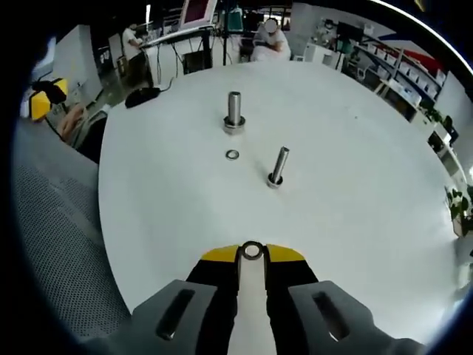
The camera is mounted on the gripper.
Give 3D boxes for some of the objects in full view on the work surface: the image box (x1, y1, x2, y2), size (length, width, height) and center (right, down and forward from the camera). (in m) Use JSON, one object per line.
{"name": "silver metal bolt", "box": [267, 146, 290, 189], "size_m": [0.018, 0.012, 0.059], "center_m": [0.046, -0.007, 0.169]}

